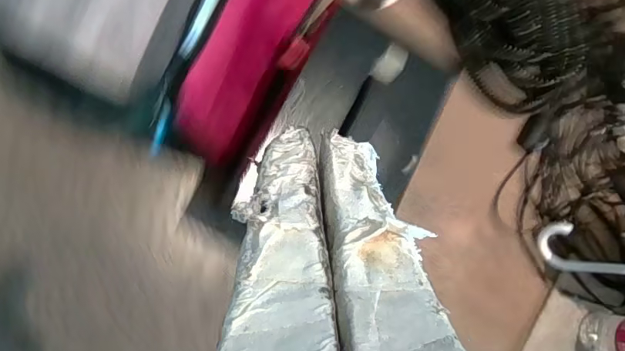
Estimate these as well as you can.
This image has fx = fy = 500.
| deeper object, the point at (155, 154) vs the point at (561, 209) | point at (561, 209) |
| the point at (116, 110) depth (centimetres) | 57.4 |
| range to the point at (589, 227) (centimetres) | 78.8 |
